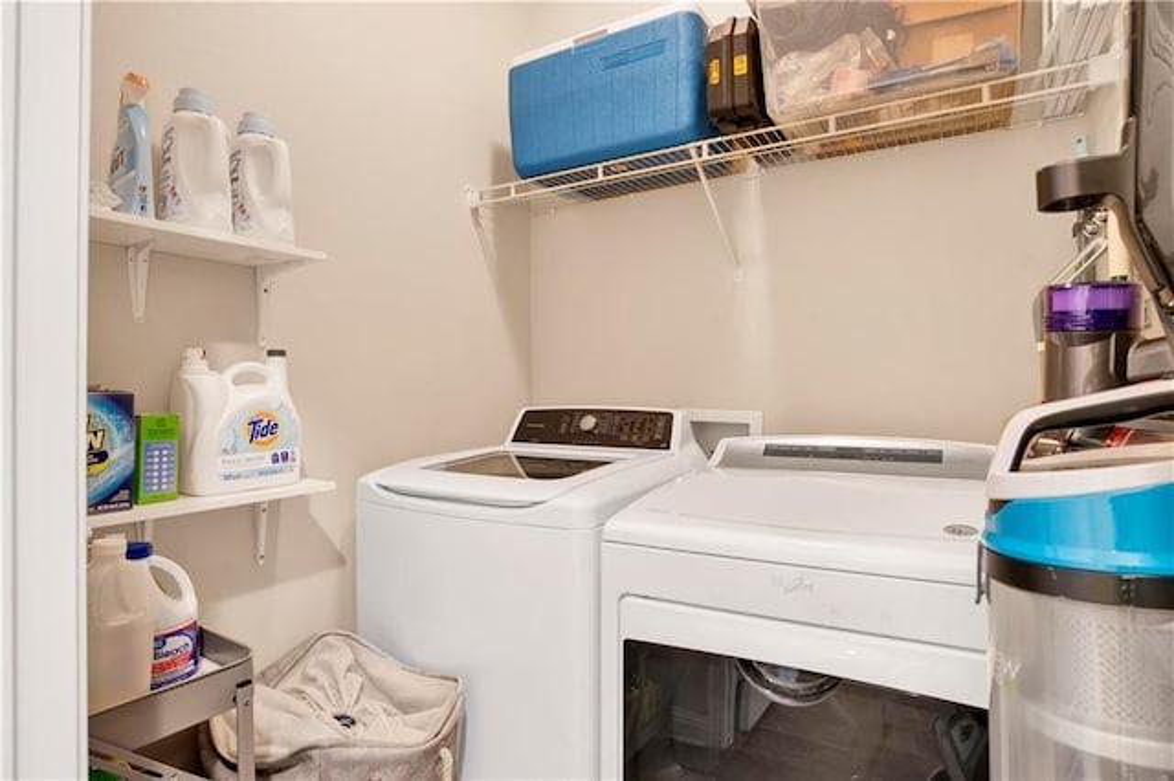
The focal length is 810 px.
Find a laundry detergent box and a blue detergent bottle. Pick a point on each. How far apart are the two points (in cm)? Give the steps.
Laundry detergent box: pixel (109, 450), depth ~ 144.5 cm
Blue detergent bottle: pixel (132, 151), depth ~ 152.3 cm
Difference across the image ~ 55.6 cm
Depth difference = 152.3 - 144.5 = 7.8 cm
Total distance = sqrt(difference across the image**2 + depth difference**2) = sqrt(55.6**2 + 7.8**2) = 56.1 cm
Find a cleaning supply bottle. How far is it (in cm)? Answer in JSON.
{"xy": [116, 626], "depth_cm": 131.2}
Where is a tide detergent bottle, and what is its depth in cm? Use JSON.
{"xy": [233, 426], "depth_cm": 164.8}
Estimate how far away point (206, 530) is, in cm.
183.2
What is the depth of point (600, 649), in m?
1.638
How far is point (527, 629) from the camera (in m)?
1.688
